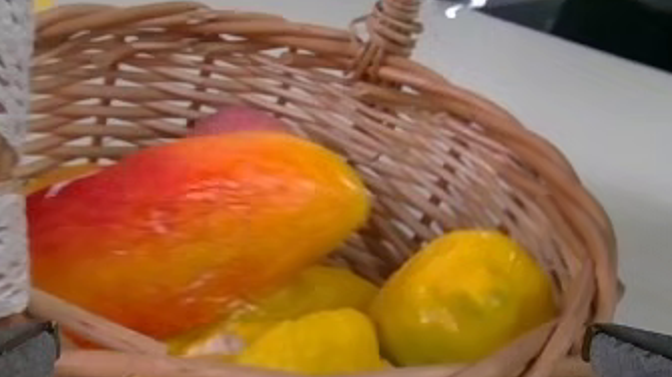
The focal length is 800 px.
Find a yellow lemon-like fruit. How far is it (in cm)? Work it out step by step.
Location: (472, 291)
Edges: (382, 344), (531, 257)
Size in pixels = sqrt((531 - 382)^2 + (344 - 257)^2) = 173 px
Real size: about 4.7 cm
Distance = focal length * real size / size in pixels = 800 * 4.7 / 173 = 21.7 cm
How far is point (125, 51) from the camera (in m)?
0.266
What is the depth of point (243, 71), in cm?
28.4
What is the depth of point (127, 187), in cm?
20.8
